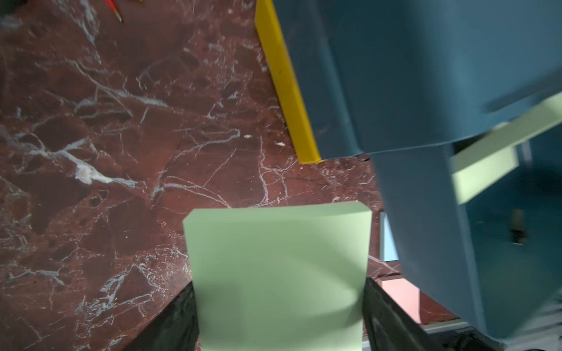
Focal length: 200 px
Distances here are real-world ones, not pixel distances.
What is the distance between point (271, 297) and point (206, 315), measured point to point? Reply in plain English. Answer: Point (271, 297) and point (206, 315) are 0.028 m apart.
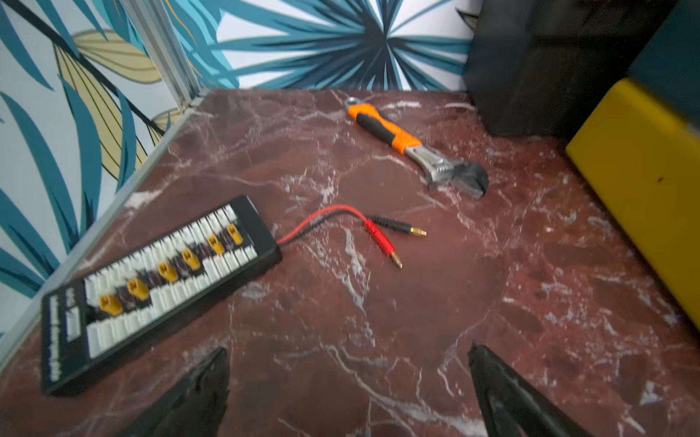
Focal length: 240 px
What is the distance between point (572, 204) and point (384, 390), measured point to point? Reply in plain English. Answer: Point (572, 204) and point (384, 390) are 0.234 m apart.
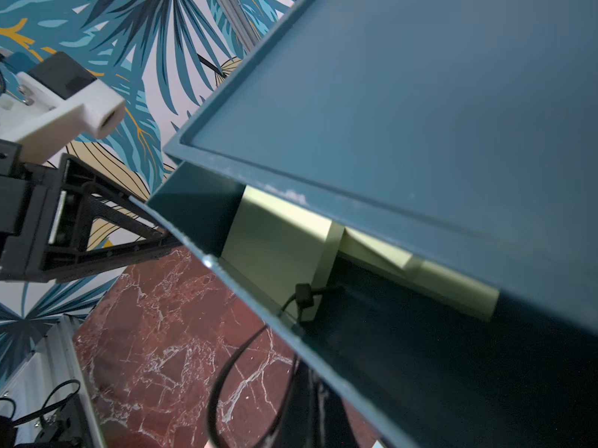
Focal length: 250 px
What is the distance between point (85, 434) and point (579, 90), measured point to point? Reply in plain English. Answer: Point (85, 434) and point (579, 90) are 0.542 m apart.
